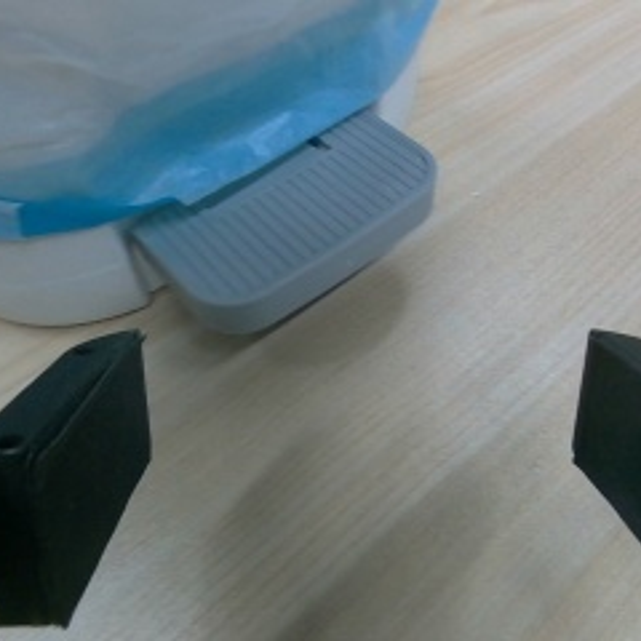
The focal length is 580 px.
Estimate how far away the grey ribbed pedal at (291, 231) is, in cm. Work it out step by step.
Actual size ≈ 6.8 cm
Opposite edges: (176, 287), (433, 164)
Size in the image = sqrt((433 - 176)^2 + (287 - 164)^2) = 285 px
Distance = focal length * actual size / size in the image = 580 * 6.8 / 285 = 13.8 cm
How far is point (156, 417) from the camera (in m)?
0.141
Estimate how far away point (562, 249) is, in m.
0.165
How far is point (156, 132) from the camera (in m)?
0.115
